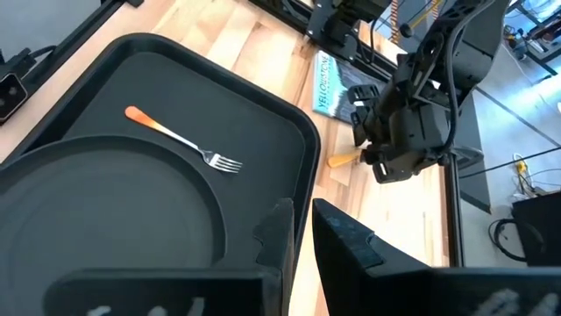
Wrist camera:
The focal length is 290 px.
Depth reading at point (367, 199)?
0.521 m

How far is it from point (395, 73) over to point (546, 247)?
2.417 m

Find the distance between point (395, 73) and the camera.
0.378 m

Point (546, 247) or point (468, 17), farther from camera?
point (546, 247)

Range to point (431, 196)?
0.604 m

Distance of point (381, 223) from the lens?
0.513 m

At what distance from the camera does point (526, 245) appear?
2.045 m

